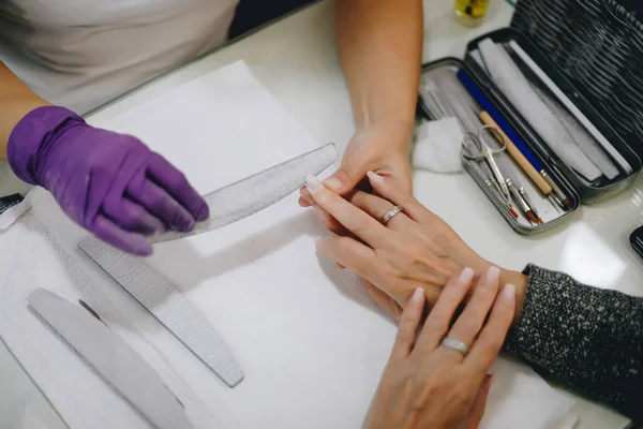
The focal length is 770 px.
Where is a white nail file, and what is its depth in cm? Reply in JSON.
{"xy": [257, 192], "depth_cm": 62.2}
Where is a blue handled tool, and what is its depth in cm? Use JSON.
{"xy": [512, 137], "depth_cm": 67.7}
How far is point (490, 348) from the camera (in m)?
0.561
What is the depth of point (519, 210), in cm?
65.3
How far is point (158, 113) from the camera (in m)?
0.685
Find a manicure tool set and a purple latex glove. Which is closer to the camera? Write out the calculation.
Manicure tool set: at (527, 131), depth ≈ 67.7 cm
Purple latex glove: at (104, 179), depth ≈ 55.2 cm
Comparison: 55.2 < 67.7
Answer: purple latex glove
